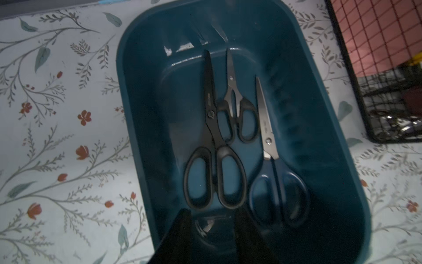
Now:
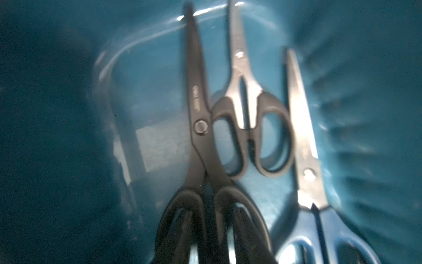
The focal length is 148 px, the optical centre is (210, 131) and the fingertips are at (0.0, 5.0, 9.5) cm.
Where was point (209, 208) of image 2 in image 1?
[213, 158]
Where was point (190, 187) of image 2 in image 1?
[203, 146]
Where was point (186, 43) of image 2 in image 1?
[204, 70]
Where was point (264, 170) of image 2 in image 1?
[243, 139]
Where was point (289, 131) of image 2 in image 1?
[257, 118]
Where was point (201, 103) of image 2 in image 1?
[211, 102]
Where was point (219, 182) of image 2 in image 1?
[220, 144]
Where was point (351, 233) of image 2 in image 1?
[291, 171]
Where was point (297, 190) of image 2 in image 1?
[260, 150]
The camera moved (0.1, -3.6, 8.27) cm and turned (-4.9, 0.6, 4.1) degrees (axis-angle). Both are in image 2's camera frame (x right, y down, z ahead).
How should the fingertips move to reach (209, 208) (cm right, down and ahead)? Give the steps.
Match in image 1: (213, 158)
Lens distortion: small
Without the rotation = (213, 158) rotated by (4.9, -0.6, -4.1) degrees = (213, 145)
Shift in y = 145 - 208 = -63 px
Pixels from centre = 145 - 131 = 14 px
Depth = (focal length * move down - pixels from centre * move ahead) / shift = (148 * (-3.6) - 14 * 8.27) / (-63) = (-532.8 - 115.78) / (-63) = -648.58 / (-63) = 10.3 cm
Right of the camera ≈ -0.1 cm
Down from the camera ≈ 5.0 cm
From the fingertips = (right, down, depth) - fingertips = (-0.1, 5.0, 10.3) - (0.0, 5.0, 9.5) = (-0.1, 0.0, 0.8) cm
Between the fingers? maybe
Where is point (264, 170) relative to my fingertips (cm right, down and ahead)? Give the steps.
Match in image 1: (243, 139)
Lens distortion: small
Without the rotation = (243, 139) rotated by (4.9, -0.6, -4.1) degrees = (241, 124)
Shift in y = 124 - 170 = -46 px
Pixels from centre = 124 - 131 = -7 px
Depth = (focal length * move down - pixels from centre * move ahead) / shift = (148 * (-3.6) - (-7) * 8.27) / (-46) = (-532.8 - (-57.89)) / (-46) = -474.91 / (-46) = 10.3 cm
Right of the camera ≈ 3.7 cm
Down from the camera ≈ 2.5 cm
From the fingertips = (right, down, depth) - fingertips = (3.7, 2.5, 10.3) - (0.0, 5.0, 9.5) = (3.7, -2.5, 0.8) cm
Between the fingers? no
